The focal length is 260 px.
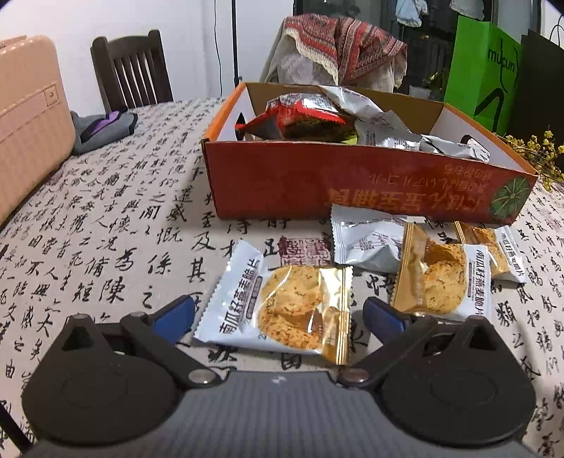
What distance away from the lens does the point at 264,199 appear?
0.654 ft

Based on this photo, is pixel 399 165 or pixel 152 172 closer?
pixel 399 165

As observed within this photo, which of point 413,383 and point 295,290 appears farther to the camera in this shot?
point 295,290

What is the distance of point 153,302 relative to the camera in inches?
6.12

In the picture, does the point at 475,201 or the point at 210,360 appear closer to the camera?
the point at 210,360

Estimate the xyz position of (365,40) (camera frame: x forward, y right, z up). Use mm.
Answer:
(783, 332, 758)

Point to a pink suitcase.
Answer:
(28, 120)

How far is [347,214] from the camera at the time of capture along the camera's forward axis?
0.652 ft

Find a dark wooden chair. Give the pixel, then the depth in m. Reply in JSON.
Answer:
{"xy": [130, 70], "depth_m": 0.646}

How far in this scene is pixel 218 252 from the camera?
18.9 cm

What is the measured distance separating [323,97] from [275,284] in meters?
0.165

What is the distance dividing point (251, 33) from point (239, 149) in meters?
1.597

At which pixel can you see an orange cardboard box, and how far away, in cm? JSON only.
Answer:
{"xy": [353, 183], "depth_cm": 18.7}

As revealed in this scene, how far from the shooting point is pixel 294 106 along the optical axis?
0.195 meters

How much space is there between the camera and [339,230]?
0.191m

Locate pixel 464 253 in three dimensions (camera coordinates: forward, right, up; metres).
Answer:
(0.153, 0.129, -0.013)

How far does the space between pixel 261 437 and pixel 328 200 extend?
178mm

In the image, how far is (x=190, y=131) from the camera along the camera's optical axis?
1.206 feet

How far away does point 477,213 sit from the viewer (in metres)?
0.206

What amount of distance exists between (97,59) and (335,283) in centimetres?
82.1
